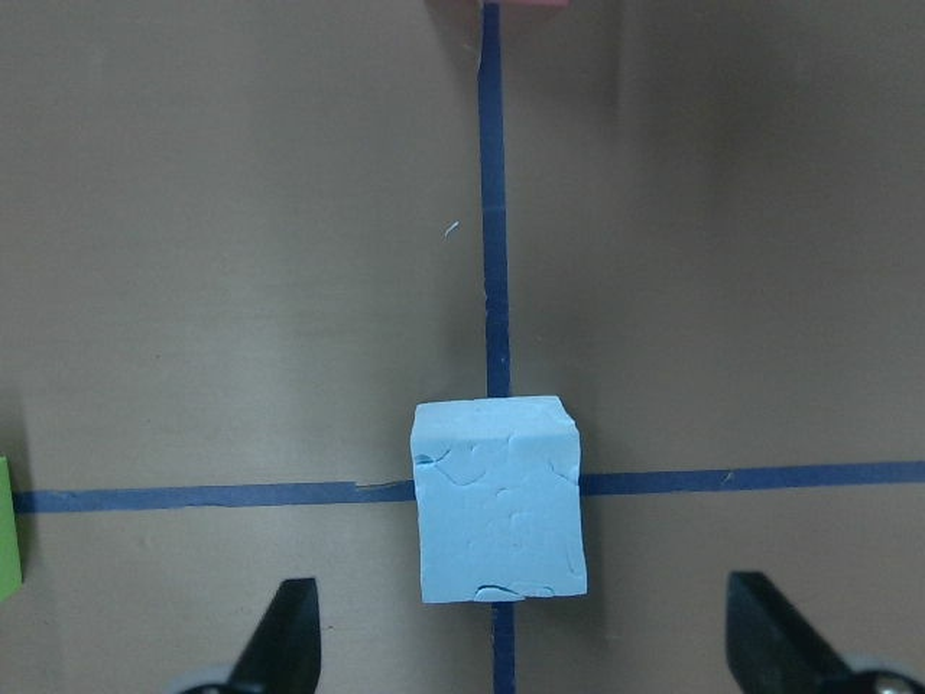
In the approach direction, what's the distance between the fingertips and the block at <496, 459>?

Close to 0.073m.

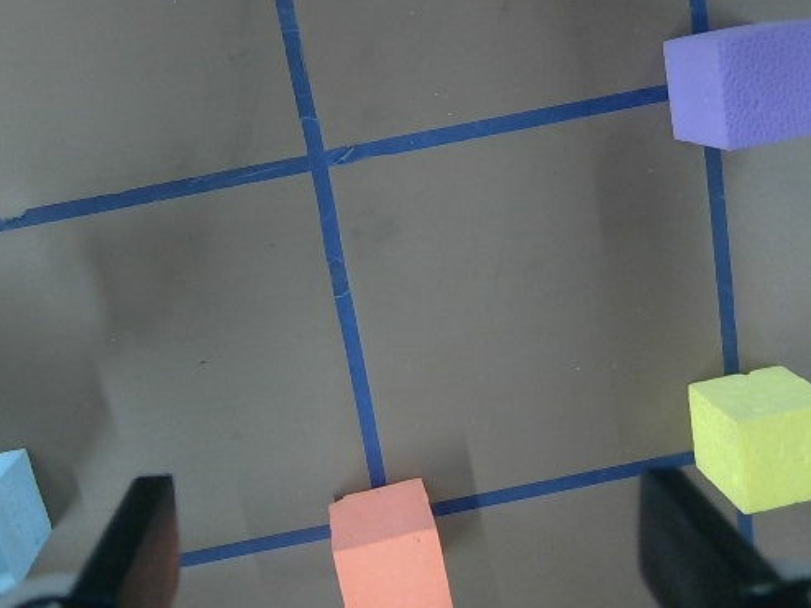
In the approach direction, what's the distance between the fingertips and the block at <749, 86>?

Close to 0.245m.

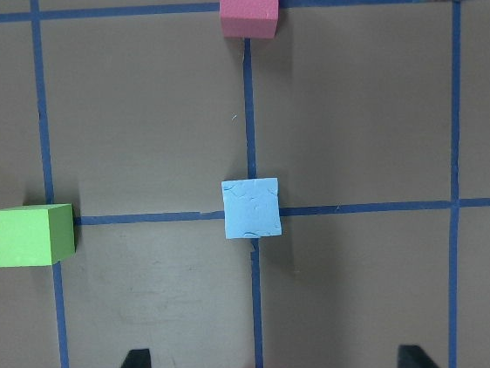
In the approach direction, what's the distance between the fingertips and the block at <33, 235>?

Close to 0.263m.

